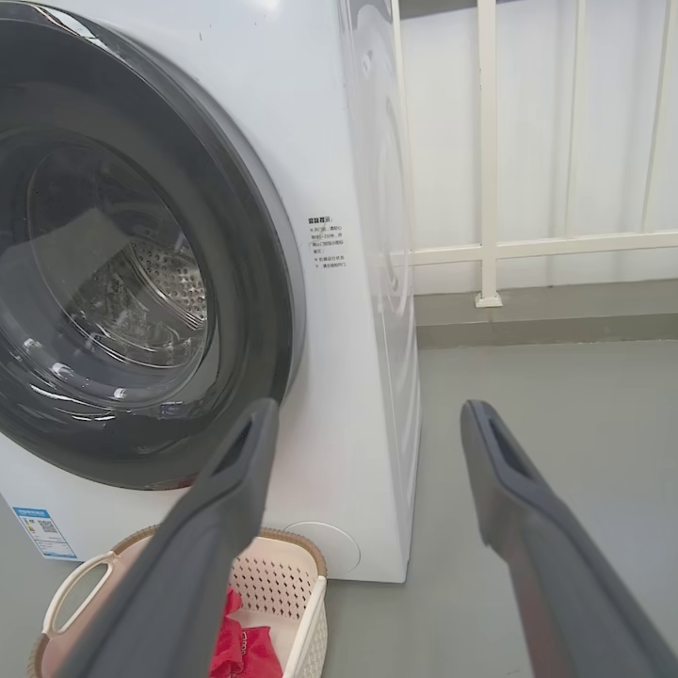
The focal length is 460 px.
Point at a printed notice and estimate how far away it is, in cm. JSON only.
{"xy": [328, 243], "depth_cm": 40.2}
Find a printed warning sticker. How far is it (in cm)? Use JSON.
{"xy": [47, 538], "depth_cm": 66.5}
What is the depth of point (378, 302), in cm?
44.7
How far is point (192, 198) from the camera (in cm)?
37.4
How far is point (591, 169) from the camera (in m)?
1.090
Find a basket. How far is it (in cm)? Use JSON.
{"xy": [277, 573], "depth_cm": 53.7}
